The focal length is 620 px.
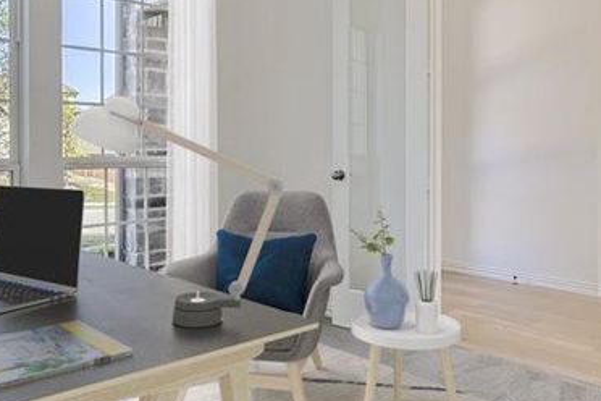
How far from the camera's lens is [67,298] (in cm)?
156

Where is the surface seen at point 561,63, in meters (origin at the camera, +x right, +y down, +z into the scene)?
(2.00, -1.08, 4.84)

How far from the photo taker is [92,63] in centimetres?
339

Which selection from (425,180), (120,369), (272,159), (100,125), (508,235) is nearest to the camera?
(120,369)

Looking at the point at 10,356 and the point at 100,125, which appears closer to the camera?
the point at 10,356

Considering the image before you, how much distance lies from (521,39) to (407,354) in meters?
3.00

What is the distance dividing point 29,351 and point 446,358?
5.45 ft

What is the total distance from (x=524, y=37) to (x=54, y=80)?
3.71 meters

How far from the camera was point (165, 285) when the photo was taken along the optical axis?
5.60 feet

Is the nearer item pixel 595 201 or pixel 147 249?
pixel 147 249

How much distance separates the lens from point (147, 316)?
56.0 inches

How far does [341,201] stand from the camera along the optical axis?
13.0 ft

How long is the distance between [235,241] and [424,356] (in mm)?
1221

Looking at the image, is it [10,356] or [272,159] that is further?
[272,159]

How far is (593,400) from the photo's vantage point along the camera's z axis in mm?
2824

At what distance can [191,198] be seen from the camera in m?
3.63

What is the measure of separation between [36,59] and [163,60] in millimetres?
810

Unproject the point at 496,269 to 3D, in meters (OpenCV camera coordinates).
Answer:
(1.60, 0.54, 5.32)

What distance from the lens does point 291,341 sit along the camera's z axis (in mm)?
2438

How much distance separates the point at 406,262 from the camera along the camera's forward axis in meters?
3.67

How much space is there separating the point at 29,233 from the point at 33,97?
1.65m

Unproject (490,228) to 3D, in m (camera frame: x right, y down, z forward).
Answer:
(1.57, 0.21, 5.34)

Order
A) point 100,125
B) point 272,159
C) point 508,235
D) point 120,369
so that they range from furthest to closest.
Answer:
1. point 508,235
2. point 272,159
3. point 100,125
4. point 120,369
